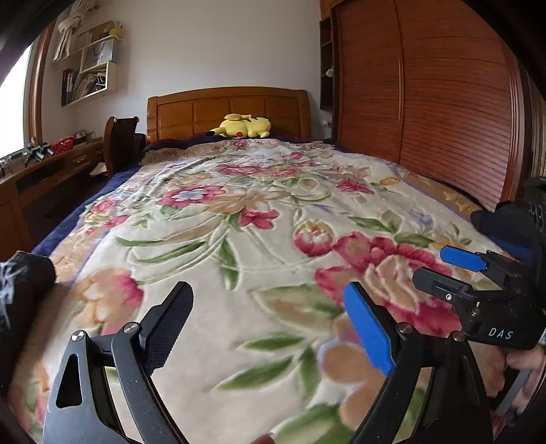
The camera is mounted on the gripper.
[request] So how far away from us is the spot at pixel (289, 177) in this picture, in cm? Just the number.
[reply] 77.2
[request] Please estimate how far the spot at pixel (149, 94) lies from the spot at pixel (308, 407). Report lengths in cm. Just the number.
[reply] 211.3
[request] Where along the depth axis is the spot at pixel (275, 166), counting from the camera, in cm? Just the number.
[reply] 93.6
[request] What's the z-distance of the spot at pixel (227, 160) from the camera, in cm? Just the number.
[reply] 106.3
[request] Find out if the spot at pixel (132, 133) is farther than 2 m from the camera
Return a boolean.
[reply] false
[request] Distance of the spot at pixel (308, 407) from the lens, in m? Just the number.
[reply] 0.143
